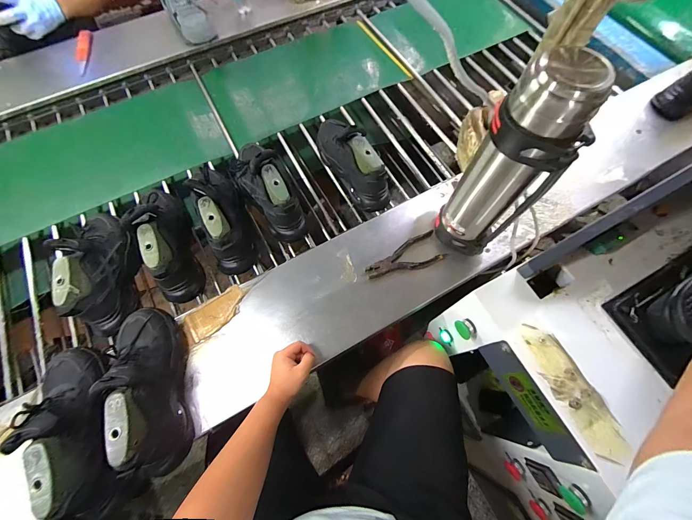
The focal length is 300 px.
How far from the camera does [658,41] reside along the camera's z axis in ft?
3.45

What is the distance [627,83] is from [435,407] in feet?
3.96

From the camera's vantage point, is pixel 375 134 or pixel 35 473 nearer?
pixel 35 473

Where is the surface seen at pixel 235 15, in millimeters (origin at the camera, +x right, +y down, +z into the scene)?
(-378, -838, 1027)

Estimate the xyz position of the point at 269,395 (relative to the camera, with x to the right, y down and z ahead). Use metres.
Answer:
(-0.133, 0.236, 0.524)

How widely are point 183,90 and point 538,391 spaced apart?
1232 mm

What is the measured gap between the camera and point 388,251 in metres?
0.70

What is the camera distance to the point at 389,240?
713 millimetres

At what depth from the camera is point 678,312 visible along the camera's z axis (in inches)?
16.75

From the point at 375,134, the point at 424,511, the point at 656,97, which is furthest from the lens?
the point at 375,134

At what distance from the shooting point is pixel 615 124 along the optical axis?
2.842 feet

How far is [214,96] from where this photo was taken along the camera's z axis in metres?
0.93

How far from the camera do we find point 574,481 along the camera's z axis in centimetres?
48.7

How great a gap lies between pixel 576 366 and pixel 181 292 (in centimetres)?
75.6

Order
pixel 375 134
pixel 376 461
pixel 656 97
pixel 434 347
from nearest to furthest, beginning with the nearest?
pixel 376 461 < pixel 434 347 < pixel 656 97 < pixel 375 134

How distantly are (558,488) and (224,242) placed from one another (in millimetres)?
765

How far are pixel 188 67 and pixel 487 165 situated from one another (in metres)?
1.00

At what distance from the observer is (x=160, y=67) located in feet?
3.14

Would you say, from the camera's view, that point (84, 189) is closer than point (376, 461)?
No

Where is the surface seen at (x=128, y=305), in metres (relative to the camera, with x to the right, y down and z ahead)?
(-0.478, 0.099, 0.658)

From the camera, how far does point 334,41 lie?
109.2cm

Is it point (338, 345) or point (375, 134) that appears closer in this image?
point (338, 345)

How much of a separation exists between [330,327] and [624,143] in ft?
3.12
